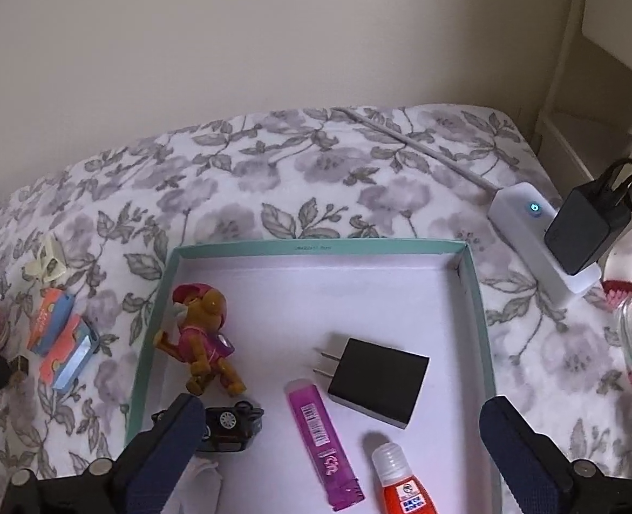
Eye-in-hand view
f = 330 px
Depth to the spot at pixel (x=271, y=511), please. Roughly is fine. 158mm
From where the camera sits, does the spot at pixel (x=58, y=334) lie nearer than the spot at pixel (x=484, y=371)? Nope
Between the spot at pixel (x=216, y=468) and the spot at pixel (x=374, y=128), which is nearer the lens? The spot at pixel (x=216, y=468)
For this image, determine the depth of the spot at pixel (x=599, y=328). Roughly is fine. 200mm
